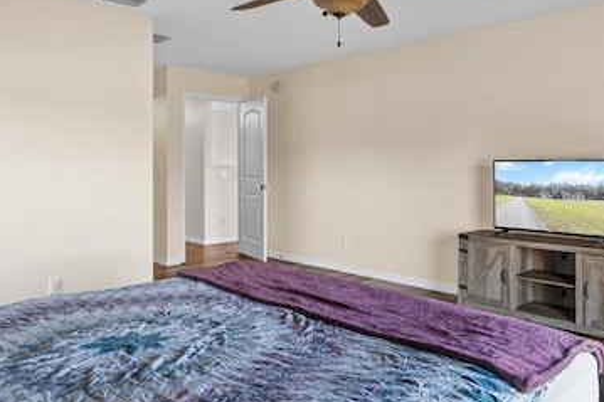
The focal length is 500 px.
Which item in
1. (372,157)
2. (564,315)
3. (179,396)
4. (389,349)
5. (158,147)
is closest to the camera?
(179,396)

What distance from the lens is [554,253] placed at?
3828 mm

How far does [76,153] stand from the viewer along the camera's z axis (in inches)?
160

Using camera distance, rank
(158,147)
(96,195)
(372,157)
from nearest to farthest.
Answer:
(96,195) < (372,157) < (158,147)

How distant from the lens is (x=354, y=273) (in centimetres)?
561

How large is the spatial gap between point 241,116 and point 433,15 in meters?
3.32

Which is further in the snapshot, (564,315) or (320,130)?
(320,130)

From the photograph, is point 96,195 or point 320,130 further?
point 320,130

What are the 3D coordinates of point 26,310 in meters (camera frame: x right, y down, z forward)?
(-1.09, 0.43, 2.22)

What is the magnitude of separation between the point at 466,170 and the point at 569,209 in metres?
1.09

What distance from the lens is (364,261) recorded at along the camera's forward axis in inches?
217

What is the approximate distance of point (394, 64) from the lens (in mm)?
5062

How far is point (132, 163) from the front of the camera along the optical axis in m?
4.31

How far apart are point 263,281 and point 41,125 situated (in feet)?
7.74

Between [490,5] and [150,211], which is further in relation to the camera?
[150,211]

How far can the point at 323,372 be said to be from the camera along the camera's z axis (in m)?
1.46

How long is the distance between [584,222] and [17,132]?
4149mm

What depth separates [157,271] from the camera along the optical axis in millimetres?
6061

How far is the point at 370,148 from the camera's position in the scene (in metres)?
5.38

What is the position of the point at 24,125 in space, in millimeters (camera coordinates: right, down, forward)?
(-1918, -546, 3818)

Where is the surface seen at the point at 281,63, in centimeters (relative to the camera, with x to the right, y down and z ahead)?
(-21, -164, 591)

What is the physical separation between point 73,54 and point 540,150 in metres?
3.76

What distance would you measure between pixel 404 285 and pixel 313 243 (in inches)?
56.9
